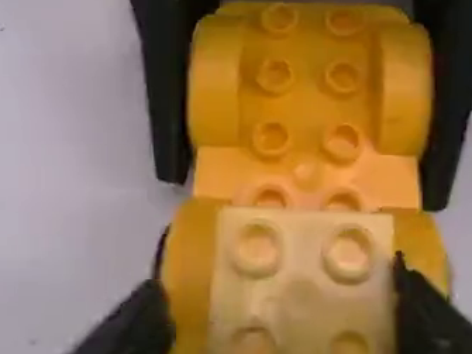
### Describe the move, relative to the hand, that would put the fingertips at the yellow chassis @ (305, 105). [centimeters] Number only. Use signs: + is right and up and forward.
[0.6, 1.7, 4.4]

